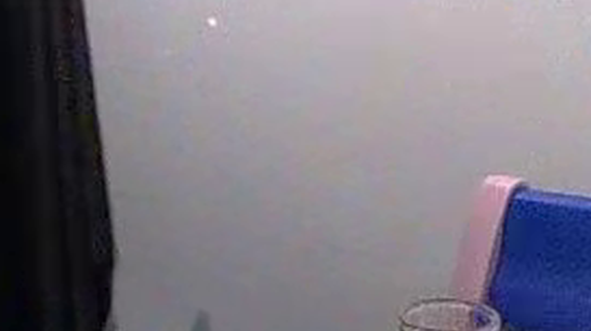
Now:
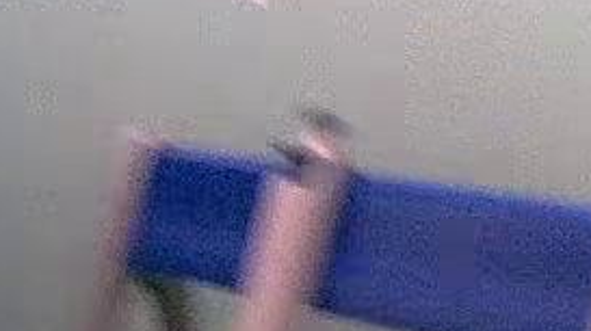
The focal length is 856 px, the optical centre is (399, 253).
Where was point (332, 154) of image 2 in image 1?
out of view
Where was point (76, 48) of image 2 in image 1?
[425, 93]
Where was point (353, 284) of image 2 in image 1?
out of view
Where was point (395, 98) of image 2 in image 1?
out of view
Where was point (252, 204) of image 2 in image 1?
out of view
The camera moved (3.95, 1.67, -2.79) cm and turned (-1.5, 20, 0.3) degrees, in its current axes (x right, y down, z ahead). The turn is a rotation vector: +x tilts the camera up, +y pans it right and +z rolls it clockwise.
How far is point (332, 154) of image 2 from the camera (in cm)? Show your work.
Match in image 1: out of view, so can't triangulate
Estimated depth ~ 38.8 cm
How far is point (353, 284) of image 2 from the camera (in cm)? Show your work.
Match in image 1: out of view, so can't triangulate
Estimated depth ~ 39.4 cm
